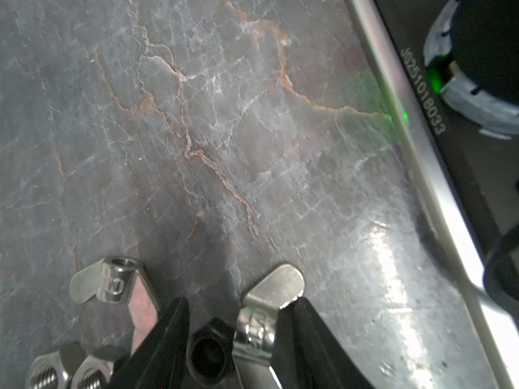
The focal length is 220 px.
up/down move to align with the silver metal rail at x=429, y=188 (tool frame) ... 44 mm up
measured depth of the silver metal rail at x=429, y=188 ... 97 mm
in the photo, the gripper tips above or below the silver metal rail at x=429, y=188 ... below
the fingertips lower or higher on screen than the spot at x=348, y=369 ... higher
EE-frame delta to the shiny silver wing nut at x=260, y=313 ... 10 mm to the right, 2 mm up, 1 mm back
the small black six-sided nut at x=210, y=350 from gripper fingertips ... 21 mm
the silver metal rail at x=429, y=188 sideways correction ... 85 mm to the right
